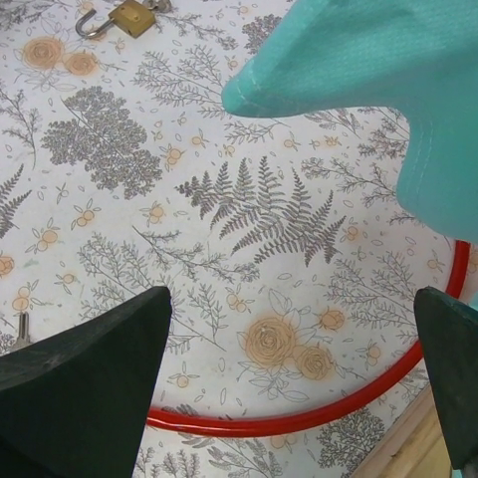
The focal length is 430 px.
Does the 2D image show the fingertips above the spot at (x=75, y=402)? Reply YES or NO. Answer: YES
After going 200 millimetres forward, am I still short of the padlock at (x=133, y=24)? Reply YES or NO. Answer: YES
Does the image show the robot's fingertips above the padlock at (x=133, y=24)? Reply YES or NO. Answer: NO
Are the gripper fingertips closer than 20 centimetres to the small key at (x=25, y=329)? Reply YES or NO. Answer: NO
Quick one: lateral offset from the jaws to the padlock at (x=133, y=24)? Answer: left 16.4 centimetres
